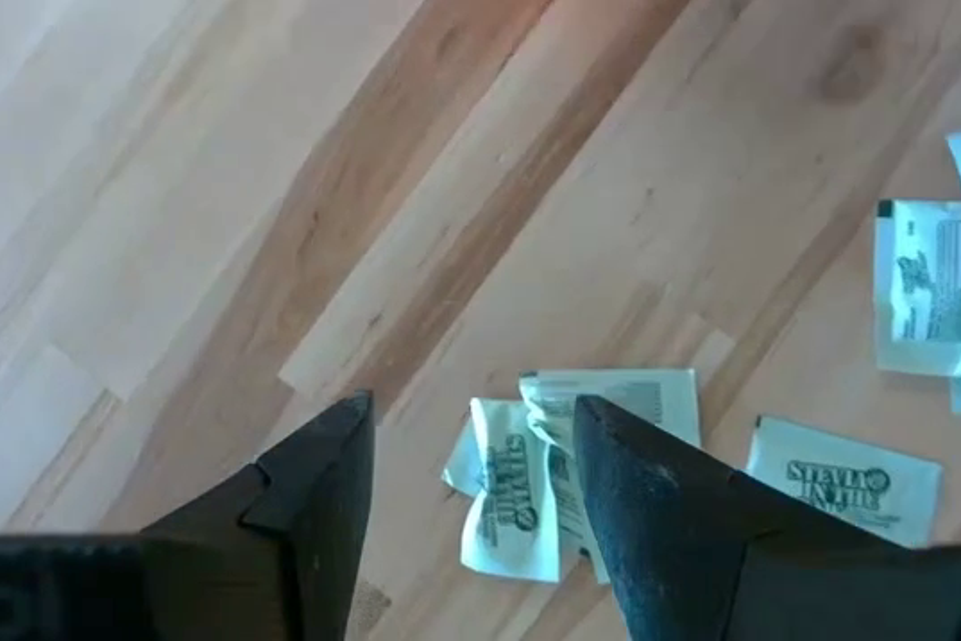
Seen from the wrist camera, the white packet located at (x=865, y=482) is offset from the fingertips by 14 cm right.
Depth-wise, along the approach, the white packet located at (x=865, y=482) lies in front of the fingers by 7 cm.
